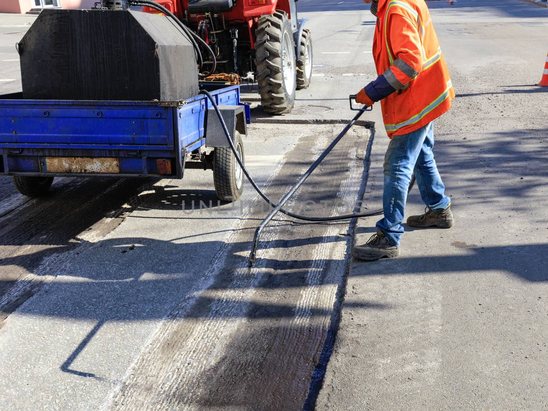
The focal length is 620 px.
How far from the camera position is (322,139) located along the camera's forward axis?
8.31 meters

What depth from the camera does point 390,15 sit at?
4.04 metres

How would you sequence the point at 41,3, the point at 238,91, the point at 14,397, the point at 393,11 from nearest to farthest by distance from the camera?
1. the point at 14,397
2. the point at 393,11
3. the point at 238,91
4. the point at 41,3

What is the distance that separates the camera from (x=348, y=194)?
6.03 meters

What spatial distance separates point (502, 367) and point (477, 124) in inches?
248

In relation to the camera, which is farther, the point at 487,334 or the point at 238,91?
the point at 238,91

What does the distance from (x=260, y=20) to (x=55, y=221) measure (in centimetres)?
508

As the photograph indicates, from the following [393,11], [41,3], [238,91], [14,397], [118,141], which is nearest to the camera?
[14,397]

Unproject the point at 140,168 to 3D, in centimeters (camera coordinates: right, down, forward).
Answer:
(-107, -30, 496)

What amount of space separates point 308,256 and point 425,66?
162 centimetres

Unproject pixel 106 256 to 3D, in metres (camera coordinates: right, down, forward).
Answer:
(-1.28, 0.39, 4.70)

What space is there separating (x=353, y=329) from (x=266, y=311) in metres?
0.62

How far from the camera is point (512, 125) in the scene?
8.64m

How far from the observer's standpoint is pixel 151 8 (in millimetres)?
8799

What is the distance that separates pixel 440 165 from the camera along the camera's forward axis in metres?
6.85

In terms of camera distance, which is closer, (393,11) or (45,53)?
(393,11)

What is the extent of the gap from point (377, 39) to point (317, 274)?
5.59 ft

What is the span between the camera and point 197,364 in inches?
131

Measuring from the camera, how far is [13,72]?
14441mm

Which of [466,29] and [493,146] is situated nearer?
[493,146]

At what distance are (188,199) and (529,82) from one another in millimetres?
8712

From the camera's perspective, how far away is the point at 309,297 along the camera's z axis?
13.3 ft

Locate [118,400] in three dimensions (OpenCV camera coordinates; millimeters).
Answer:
(-762, 958, 3023)
